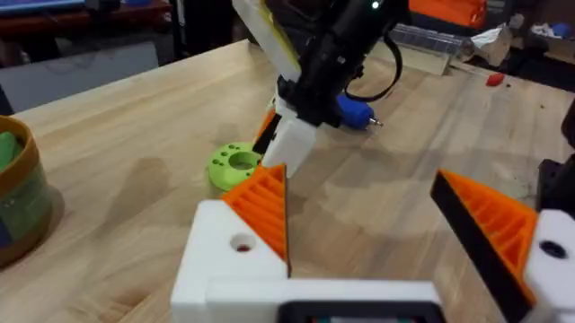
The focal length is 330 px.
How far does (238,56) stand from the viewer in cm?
77.3

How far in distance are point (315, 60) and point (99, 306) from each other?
28.9cm

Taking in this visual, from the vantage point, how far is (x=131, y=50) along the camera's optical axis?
1.470 m

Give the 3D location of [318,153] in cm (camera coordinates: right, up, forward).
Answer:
(5.0, 1.6, 49.1)

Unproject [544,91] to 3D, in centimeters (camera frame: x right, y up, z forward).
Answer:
(60.2, 16.9, 76.0)

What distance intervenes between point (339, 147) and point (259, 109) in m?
0.167

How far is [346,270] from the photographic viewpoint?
1.098 ft

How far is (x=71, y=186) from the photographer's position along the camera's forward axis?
1.299 feet

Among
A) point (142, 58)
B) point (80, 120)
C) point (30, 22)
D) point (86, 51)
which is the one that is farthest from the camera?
point (142, 58)

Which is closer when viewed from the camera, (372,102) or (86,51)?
(372,102)

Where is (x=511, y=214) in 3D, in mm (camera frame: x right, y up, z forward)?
(92, -20, 133)

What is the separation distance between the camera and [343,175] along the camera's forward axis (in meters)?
0.455

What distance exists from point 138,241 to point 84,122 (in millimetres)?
270

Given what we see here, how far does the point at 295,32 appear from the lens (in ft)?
2.552

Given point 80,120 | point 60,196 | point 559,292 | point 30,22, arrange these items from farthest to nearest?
point 30,22 → point 80,120 → point 60,196 → point 559,292

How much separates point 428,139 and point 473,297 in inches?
11.51

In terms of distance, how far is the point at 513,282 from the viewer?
0.112 metres

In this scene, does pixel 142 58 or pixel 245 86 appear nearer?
pixel 245 86

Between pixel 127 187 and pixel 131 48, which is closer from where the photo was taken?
pixel 127 187

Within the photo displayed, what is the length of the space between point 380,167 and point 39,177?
40.9 centimetres

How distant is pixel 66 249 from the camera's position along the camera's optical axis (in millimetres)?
325

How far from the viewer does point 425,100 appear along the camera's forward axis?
0.672 meters

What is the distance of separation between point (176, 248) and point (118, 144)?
8.60 inches
